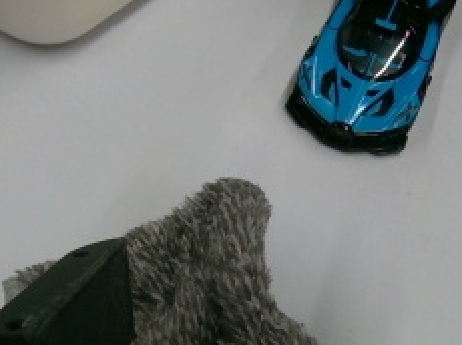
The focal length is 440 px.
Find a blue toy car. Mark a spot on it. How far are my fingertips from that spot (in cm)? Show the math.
Where the fingertips would meet: at (308, 259), depth: about 11.4 cm
Blue toy car: at (364, 75), depth: about 22.8 cm
Forward = object depth - fingertip depth = 22.8 - 11.4 = 11.4 cm
Right of the fingertips: about 3.9 cm
Down from the fingertips: about -8.9 cm
Distance = sqrt(forward^2 + right^2 + down^2) = sqrt(11.4^2 + 3.9^2 + (-8.9)^2) = 15.0 cm
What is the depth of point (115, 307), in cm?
8.5
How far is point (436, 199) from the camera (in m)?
0.223
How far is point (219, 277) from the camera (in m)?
0.119
